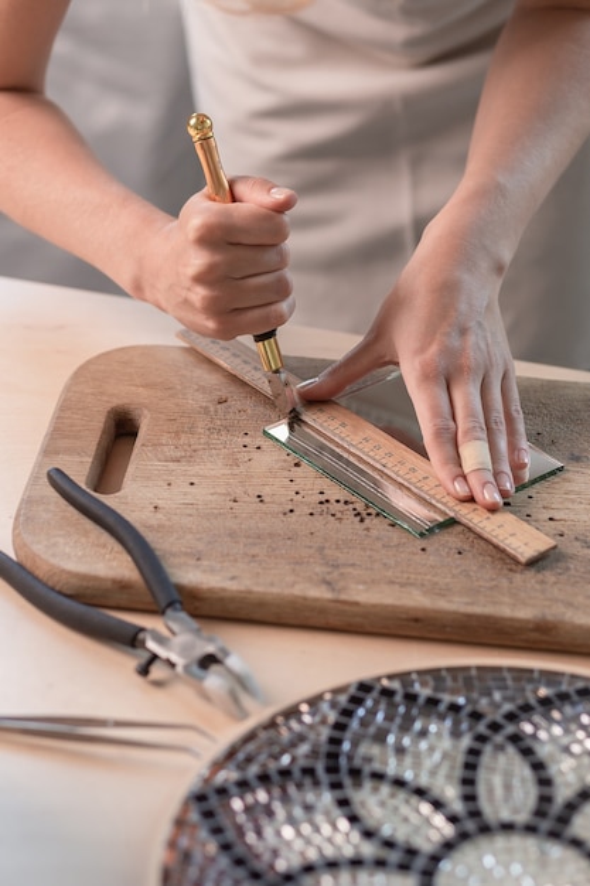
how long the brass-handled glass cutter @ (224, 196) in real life 156 millimeters
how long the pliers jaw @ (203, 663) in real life 55 millimeters
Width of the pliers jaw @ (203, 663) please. 21 millimeters
